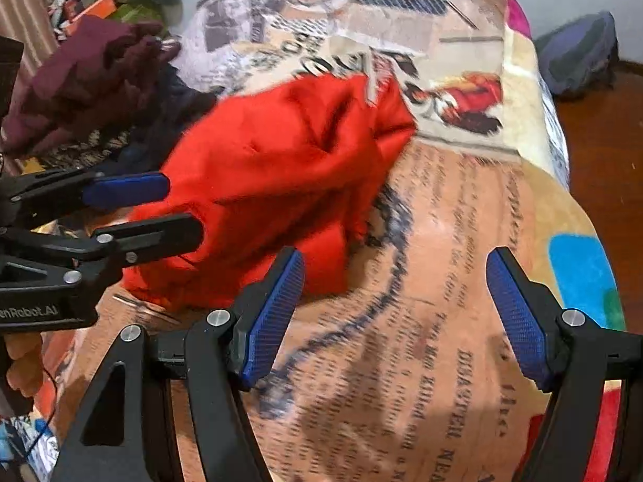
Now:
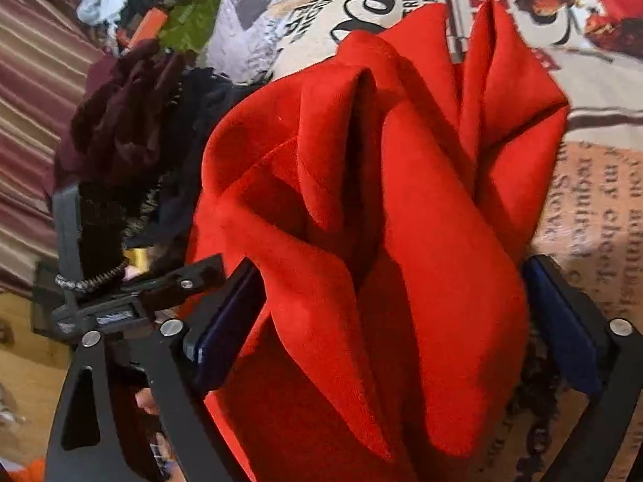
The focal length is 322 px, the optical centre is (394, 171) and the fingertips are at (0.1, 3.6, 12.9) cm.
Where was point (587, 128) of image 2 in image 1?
[422, 138]
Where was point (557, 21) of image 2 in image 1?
[425, 104]
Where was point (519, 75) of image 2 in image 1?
[397, 110]
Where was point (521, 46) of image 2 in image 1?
[401, 104]
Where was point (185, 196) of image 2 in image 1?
[149, 148]
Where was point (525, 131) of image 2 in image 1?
[392, 132]
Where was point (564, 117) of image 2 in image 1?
[413, 132]
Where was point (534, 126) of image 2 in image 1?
[397, 131]
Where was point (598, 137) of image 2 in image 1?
[428, 142]
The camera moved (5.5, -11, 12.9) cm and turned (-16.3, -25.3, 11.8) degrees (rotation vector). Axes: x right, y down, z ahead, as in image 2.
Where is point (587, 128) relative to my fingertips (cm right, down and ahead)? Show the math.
In image 1: (422, 138)
Lens distortion: significant, but it mostly cancels in the depth
Without the rotation = (422, 138) rotated by (16.3, 25.3, -11.8) degrees = (571, 2)
Shift in y = 2 - 128 = -126 px
Pixels from centre = 2 - 171 = -169 px
Depth = (focal length * move down - pixels from centre * move ahead) / shift = (322 * (-11) - (-169) * 12.9) / (-126) = (-3542 - (-2180.1)) / (-126) = -1361.9 / (-126) = 10.8 cm
Right of the camera ~ 7.5 cm
Down from the camera ~ -1.7 cm
Offset = (right, down, depth) - fingertips = (7.5, -1.7, 10.8) - (0.1, 3.6, 12.9) = (7.4, -5.3, -2.1) cm
If I closed now, would that point be between the fingertips? no
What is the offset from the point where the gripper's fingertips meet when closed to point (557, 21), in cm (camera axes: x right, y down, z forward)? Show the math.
In image 1: (425, 104)
Lens distortion: too large to triangulate
Depth ~ 22.3 cm
Right of the camera ~ 13.7 cm
Down from the camera ~ -12.6 cm
Offset = (right, down, depth) - fingertips = (13.7, -12.6, 22.3) - (0.1, 3.6, 12.9) = (13.6, -16.2, 9.4) cm
If I closed now, would that point be between the fingertips? no
